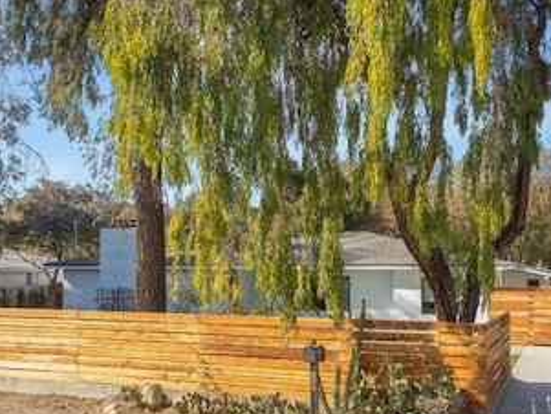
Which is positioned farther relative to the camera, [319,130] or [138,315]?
[138,315]

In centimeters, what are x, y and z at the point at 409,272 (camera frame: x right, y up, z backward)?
(417, -205, -2406)

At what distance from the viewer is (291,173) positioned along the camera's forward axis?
28.5 ft

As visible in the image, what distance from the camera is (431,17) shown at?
7.85 meters

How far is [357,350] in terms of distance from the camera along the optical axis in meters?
9.40

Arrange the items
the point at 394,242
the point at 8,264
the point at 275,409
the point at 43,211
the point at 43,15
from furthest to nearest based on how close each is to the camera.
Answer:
the point at 43,211 → the point at 8,264 → the point at 394,242 → the point at 43,15 → the point at 275,409

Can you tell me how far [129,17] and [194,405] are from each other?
4.84 meters

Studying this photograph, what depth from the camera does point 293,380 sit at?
9.85 meters

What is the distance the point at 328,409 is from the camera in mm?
9205

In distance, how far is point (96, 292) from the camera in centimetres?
2842

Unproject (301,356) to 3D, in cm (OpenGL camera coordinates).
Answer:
(33, -193, -981)

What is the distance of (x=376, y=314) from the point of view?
926 inches

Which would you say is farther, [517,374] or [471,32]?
[517,374]

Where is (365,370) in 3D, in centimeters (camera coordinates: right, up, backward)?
(112, -205, -952)

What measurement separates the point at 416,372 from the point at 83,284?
71.4 feet

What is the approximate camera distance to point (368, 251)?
82.4 ft

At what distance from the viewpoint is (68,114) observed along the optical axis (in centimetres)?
1447

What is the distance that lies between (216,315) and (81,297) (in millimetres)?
19902

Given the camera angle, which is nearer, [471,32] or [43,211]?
[471,32]

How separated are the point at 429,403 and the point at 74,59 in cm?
844

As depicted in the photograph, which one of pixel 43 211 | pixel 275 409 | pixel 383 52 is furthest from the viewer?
pixel 43 211

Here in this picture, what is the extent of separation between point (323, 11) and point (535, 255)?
34.6 meters

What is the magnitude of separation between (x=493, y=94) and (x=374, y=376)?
3633 millimetres
